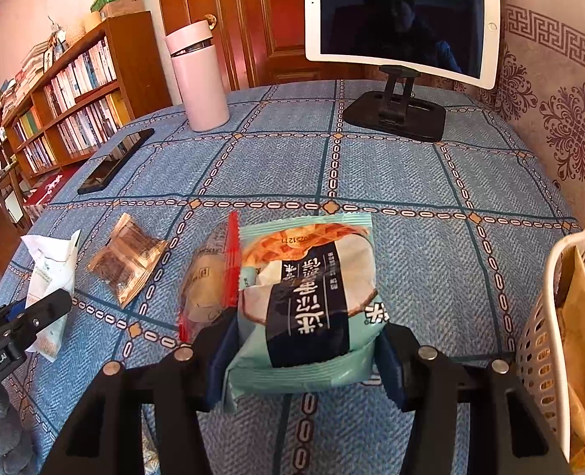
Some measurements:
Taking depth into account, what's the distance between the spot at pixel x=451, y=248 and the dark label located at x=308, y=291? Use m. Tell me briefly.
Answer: Just about 0.133 meters.
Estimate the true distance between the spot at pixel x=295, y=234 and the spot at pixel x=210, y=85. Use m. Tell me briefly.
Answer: Roughly 0.296 meters in a straight line.
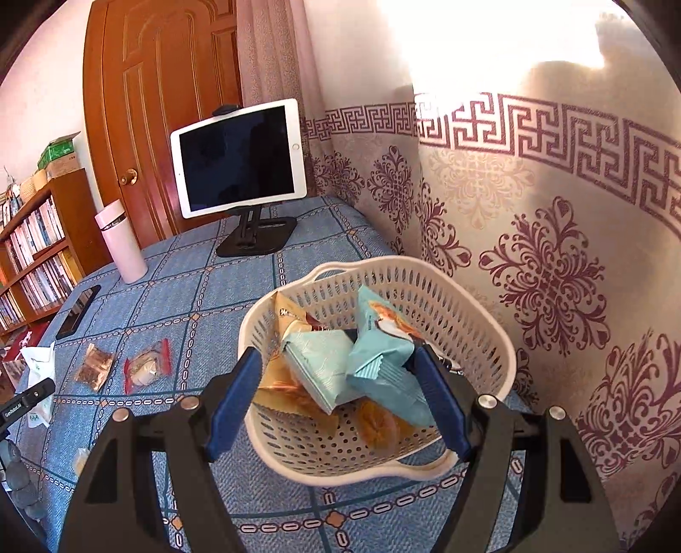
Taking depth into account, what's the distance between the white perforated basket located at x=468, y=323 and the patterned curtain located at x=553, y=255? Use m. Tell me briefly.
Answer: Just about 0.093 meters.
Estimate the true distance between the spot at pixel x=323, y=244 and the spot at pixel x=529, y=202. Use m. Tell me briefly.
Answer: Roughly 0.322 meters in a straight line.
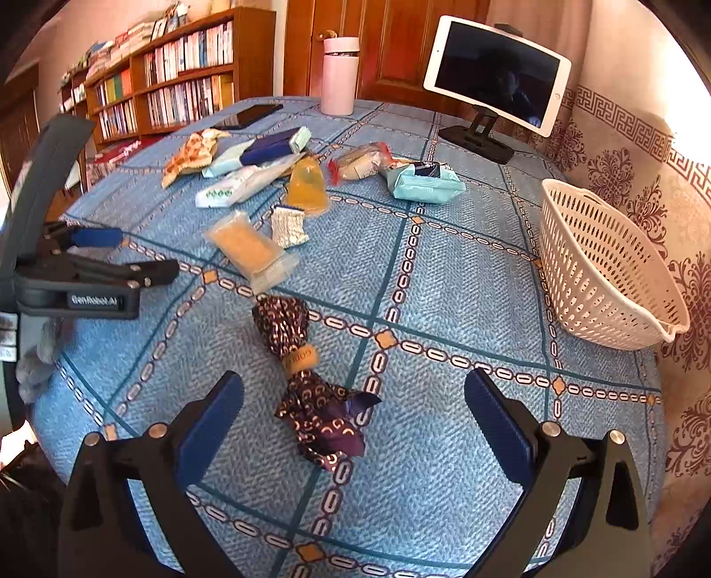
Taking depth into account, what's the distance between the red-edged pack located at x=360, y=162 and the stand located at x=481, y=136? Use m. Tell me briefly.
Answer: Just about 0.301 meters.
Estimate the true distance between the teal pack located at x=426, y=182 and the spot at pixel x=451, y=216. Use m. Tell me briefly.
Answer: Roughly 0.043 meters in a straight line.
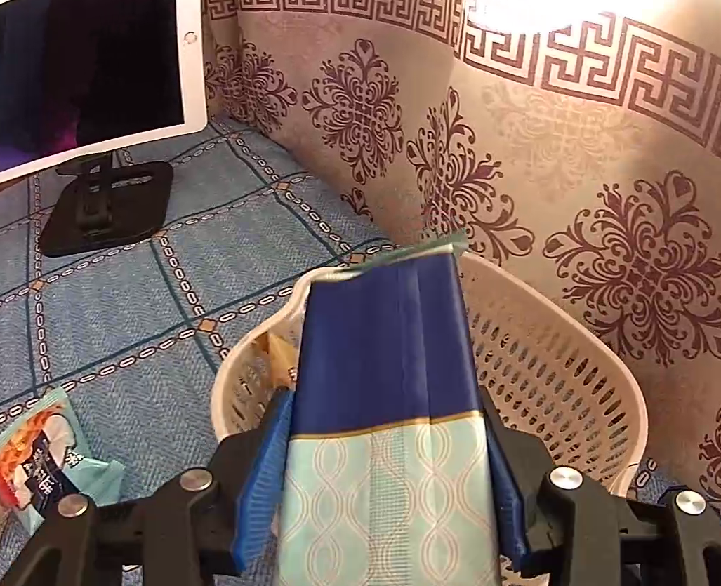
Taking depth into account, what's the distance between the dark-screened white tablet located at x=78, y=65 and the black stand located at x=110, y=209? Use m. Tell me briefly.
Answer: Just about 0.142 meters.
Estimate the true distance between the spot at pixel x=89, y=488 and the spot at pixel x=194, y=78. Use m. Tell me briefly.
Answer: Roughly 0.310 meters in a straight line.
